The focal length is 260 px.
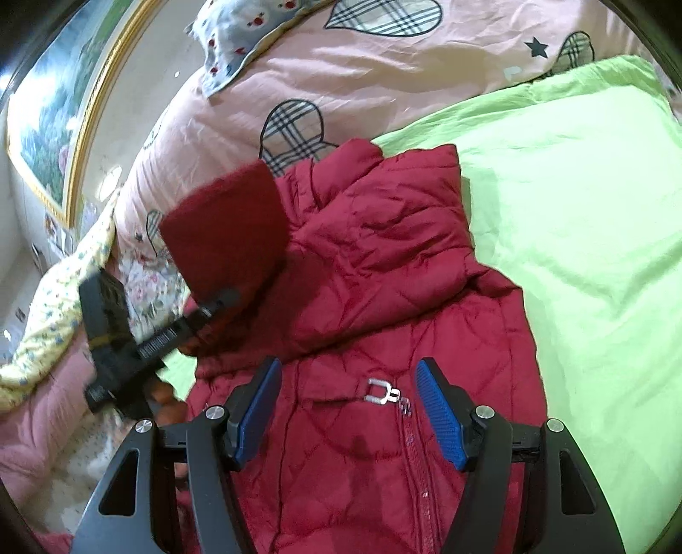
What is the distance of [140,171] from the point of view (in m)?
0.470

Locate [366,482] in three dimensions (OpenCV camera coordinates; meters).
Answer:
(0.014, 0.128, 0.141)

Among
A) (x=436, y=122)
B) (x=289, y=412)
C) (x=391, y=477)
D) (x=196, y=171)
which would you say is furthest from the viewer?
(x=196, y=171)

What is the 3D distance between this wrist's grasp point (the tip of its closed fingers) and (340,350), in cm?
11.2

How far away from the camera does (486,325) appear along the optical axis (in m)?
0.157

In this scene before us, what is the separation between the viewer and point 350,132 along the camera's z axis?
0.401m

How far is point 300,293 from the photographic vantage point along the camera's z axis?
0.894 ft

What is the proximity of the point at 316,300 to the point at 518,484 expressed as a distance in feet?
0.762

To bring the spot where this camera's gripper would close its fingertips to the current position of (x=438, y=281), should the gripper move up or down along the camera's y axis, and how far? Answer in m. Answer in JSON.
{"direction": "up", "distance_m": 0.043}

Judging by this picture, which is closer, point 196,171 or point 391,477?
point 391,477

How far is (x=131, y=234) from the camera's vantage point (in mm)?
606

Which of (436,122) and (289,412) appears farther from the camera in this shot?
(436,122)

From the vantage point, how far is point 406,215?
0.767 ft

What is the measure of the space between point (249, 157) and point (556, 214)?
1.651 feet

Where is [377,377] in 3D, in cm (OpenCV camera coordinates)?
(2.5, 6.7, 19.3)

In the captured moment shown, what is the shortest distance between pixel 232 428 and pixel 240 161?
51.6 cm

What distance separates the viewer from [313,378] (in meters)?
0.236

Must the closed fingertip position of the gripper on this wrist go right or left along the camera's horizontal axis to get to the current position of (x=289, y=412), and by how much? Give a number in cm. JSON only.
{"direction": "left", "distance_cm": 5.5}

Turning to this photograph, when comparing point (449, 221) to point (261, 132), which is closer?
point (449, 221)

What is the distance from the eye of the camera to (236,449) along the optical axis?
0.203 feet

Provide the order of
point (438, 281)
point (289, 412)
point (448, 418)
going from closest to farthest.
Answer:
1. point (448, 418)
2. point (438, 281)
3. point (289, 412)

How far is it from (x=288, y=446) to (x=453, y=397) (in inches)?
7.30

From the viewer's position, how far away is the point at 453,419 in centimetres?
7.2

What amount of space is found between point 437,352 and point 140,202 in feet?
2.519

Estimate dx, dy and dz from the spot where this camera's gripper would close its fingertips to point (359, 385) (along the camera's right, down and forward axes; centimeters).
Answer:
(1.0, 3.8, 6.6)

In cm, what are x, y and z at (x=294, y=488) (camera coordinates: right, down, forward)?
(-4.3, 16.7, 17.3)

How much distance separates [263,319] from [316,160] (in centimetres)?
32.8
